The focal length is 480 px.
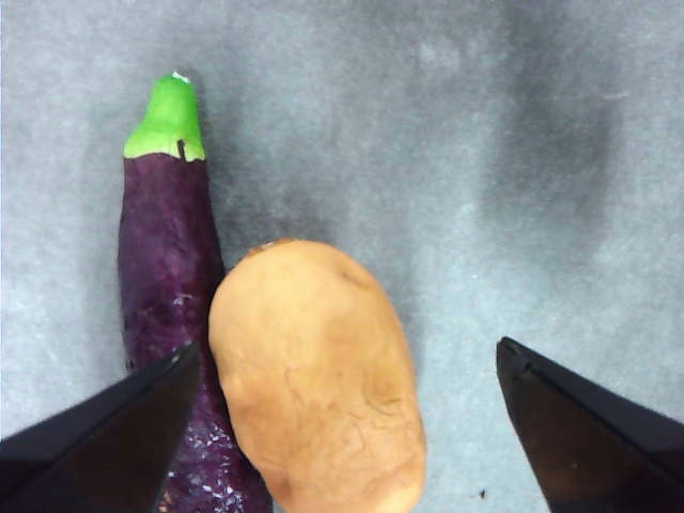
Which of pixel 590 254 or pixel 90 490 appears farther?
pixel 590 254

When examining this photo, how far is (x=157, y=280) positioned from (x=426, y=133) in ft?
0.367

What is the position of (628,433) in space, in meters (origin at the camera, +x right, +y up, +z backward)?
(0.047, -0.030, -0.083)

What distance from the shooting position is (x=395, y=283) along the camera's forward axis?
0.193m

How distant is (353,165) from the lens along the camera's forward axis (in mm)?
189

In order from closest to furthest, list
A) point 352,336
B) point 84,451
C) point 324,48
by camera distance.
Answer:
point 84,451 → point 352,336 → point 324,48

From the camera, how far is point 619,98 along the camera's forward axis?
0.190 meters

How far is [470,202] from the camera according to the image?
0.191 m

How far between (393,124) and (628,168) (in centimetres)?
9.4

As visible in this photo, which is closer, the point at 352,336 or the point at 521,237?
the point at 352,336

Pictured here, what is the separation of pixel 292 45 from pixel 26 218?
0.121 m

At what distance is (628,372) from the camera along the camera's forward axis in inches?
7.83

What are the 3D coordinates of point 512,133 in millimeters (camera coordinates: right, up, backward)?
(63, 49, -190)

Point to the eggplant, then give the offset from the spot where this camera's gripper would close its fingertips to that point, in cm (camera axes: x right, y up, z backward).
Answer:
(176,267), offset (-5.5, 2.4, -2.2)

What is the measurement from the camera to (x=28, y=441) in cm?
8.0

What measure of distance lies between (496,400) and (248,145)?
0.142m

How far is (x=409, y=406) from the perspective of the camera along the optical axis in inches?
5.68

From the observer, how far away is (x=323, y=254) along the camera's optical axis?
0.142 m
